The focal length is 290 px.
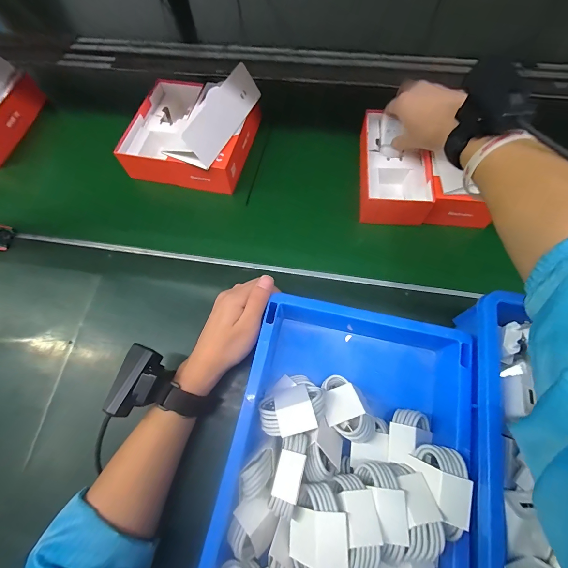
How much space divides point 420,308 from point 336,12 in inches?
40.82

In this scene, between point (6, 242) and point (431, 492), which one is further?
point (6, 242)

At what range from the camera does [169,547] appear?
300mm

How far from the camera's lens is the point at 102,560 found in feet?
0.800

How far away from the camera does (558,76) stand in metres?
0.540

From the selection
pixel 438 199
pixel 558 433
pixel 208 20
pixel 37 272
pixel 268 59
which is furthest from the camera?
pixel 208 20

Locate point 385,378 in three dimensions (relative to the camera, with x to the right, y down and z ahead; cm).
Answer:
(11.8, 11.0, 34.1)

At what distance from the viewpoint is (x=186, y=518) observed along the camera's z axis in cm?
31.6

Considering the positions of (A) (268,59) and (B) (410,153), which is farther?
(A) (268,59)

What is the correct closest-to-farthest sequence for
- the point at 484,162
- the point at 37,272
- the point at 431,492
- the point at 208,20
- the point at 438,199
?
the point at 431,492
the point at 484,162
the point at 438,199
the point at 37,272
the point at 208,20

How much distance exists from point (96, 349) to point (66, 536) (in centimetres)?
19.1

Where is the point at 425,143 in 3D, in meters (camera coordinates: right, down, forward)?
(0.168, -0.168, 0.351)

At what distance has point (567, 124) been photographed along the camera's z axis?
533 millimetres

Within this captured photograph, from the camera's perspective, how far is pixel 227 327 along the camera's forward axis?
1.012 ft

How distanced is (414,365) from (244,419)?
203 millimetres

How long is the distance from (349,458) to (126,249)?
0.399 metres

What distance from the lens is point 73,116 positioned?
25.45 inches

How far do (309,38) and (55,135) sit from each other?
85.2 centimetres

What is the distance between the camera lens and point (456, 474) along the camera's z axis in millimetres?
242

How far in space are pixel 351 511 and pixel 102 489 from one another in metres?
0.229

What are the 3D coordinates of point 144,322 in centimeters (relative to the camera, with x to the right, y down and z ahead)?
(-18.3, 5.1, 38.5)

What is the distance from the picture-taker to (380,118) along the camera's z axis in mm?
452

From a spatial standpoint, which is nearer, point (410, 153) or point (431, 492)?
point (431, 492)
